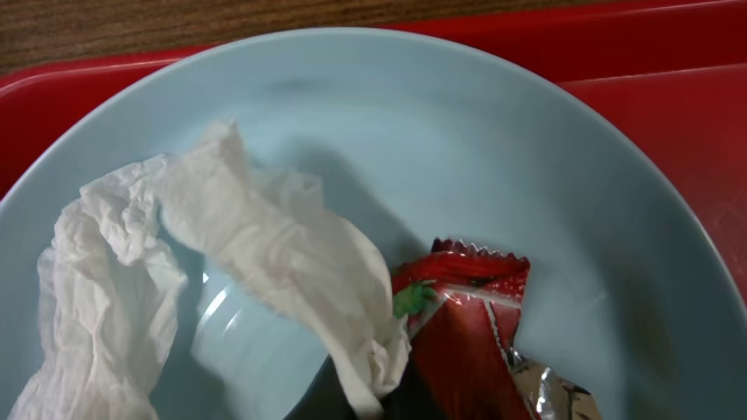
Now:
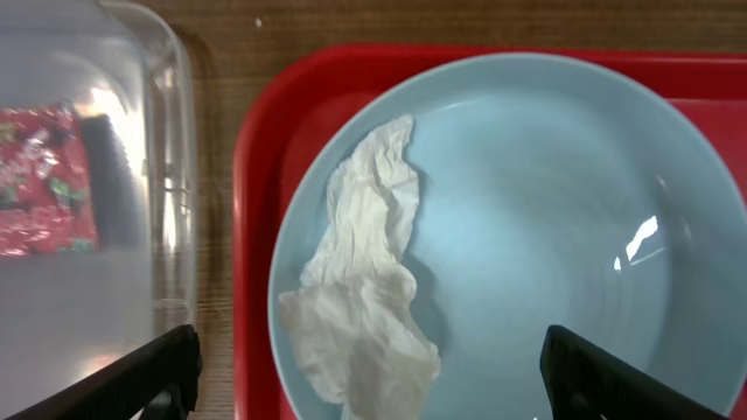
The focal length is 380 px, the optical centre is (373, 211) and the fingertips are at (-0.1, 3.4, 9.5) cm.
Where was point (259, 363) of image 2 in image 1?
out of view
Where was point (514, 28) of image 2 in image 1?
[319, 14]
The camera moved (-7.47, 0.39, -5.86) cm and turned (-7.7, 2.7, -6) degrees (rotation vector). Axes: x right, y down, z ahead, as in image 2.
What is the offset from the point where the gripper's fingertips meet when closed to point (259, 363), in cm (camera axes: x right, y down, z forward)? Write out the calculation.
Match in image 1: out of view, so can't triangulate
Depth ≈ 15.4 cm
Right of the camera = (x - centre x) × depth / focal length = (259 - 373) × 15.4 / 380 = -4.6 cm
Down from the camera = (y - centre y) × depth / focal length = (363 - 211) × 15.4 / 380 = 6.2 cm
Offset = (right, down, depth) - fingertips = (-4.6, 6.2, 15.4) - (-0.1, 3.4, 9.5) = (-4.5, 2.8, 5.9) cm
If I closed now, would that point be between the fingertips? no
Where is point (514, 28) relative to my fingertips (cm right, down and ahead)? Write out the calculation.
Match in image 1: (319, 14)
Lens distortion: small
With the camera's turn undone = (319, 14) rotated by (7.7, -2.7, 6) degrees = (321, -64)
Parallax in x = 321 - 514 = -193 px
Pixels from centre = 321 - 373 = -52 px
Depth = (focal length × move right - pixels from centre × move ahead) / parallax = (380 × (-7.47) - (-52) × (-5.86)) / (-193) = (-2838.6 - 304.72) / (-193) = -3143.32 / (-193) = 16.3 cm
Right of the camera = (x - centre x) × depth / focal length = (514 - 373) × 16.3 / 380 = 6.0 cm
Down from the camera = (y - centre y) × depth / focal length = (28 - 211) × 16.3 / 380 = -7.8 cm
Offset = (right, down, depth) - fingertips = (6.0, -7.8, 16.3) - (-0.1, 3.4, 9.5) = (6.1, -11.2, 6.8) cm
If I closed now, would that point be between the fingertips? no
